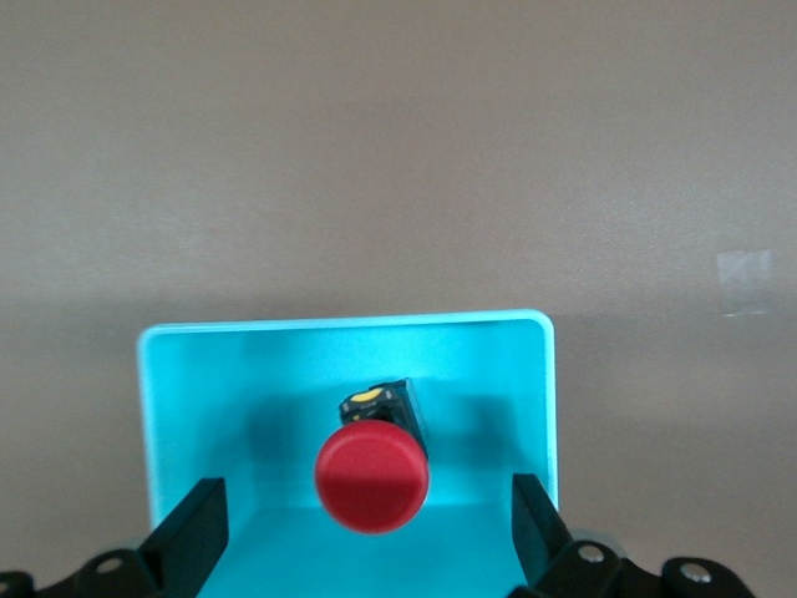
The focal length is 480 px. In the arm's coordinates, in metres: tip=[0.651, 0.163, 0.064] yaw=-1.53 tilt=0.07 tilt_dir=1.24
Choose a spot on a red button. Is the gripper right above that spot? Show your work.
Red button: pixel (372, 479)
Going straight down, the gripper lands at: (372, 486)
Error right in the image: about 0.000 m
Error up in the image: about 0.005 m
Image right, in the arm's axes = (cos(yaw), sin(yaw)) = (cos(-1.53), sin(-1.53)) = (0.041, -0.999)
Image up, in the arm's axes = (-sin(yaw), cos(yaw)) = (0.999, 0.041)
Move = error right * image right + error up * image up = 0.000 * (0.041, -0.999) + 0.005 * (0.999, 0.041) = (0.005, 0.000) m
Goal = tip + move = (0.651, 0.163) + (0.005, 0.000) = (0.656, 0.163) m
Length of the move = sqrt(0.005^2 + 0.000^2) = 0.005 m
Lined up (within 0.02 m)? 0.005 < 0.02, so yes
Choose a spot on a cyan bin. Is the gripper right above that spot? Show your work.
Cyan bin: pixel (201, 374)
Going straight down, the gripper lands at: (372, 486)
Error right in the image: about -0.075 m
Error up in the image: about 0.033 m
Image right, in the arm's axes = (cos(yaw), sin(yaw)) = (cos(-1.53), sin(-1.53)) = (0.041, -0.999)
Image up, in the arm's axes = (-sin(yaw), cos(yaw)) = (0.999, 0.041)
Move = error right * image right + error up * image up = -0.075 * (0.041, -0.999) + 0.033 * (0.999, 0.041) = (0.030, 0.076) m
Goal = tip + move = (0.651, 0.163) + (0.030, 0.076) = (0.681, 0.239) m
Length of the move = sqrt(0.030^2 + 0.076^2) = 0.082 m
Lined up (within 0.02 m)? 0.082 >= 0.02, so no
